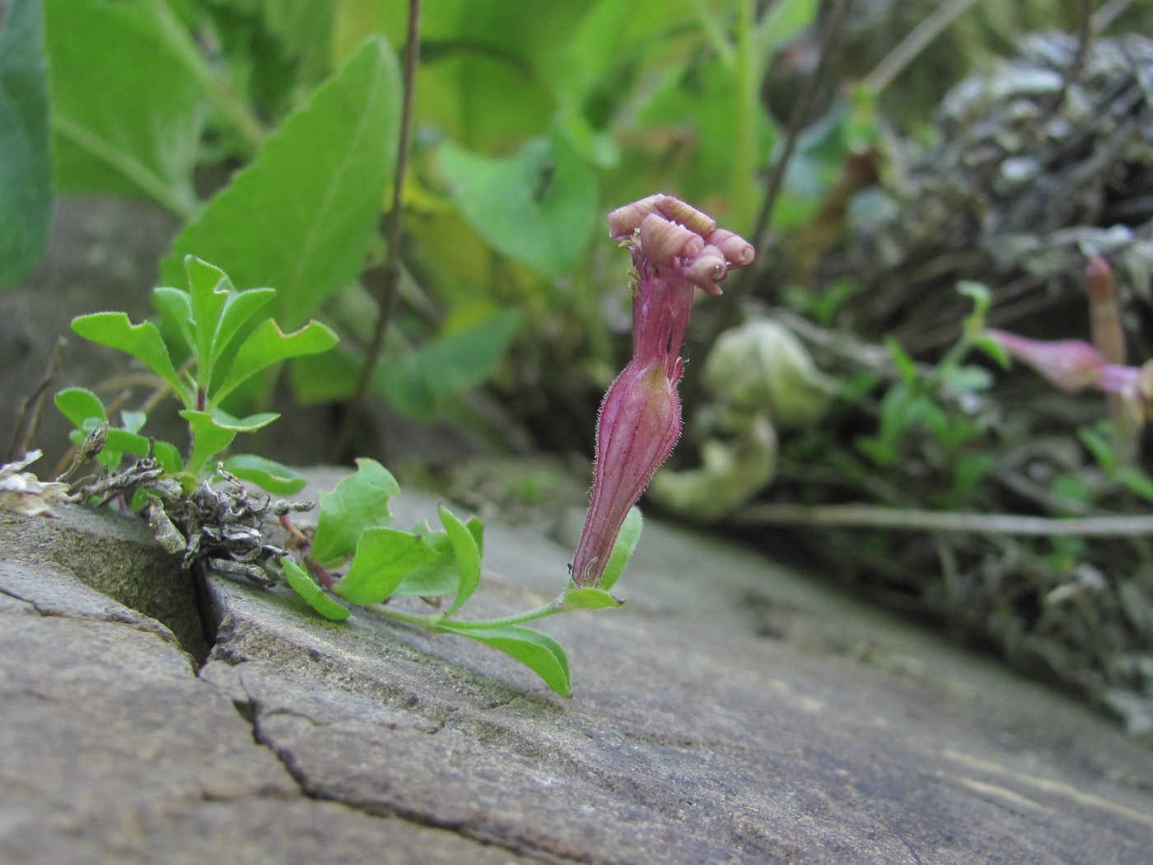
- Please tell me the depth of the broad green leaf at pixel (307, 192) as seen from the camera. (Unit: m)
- It's 0.145 m away.
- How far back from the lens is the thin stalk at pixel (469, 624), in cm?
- About 10.0 cm.
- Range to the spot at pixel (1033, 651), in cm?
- Around 18.9 cm.
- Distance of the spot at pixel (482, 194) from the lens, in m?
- Maybe 0.176 m.
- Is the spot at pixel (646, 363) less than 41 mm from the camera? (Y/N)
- N.
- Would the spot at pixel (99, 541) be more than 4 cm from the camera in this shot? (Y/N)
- Y.
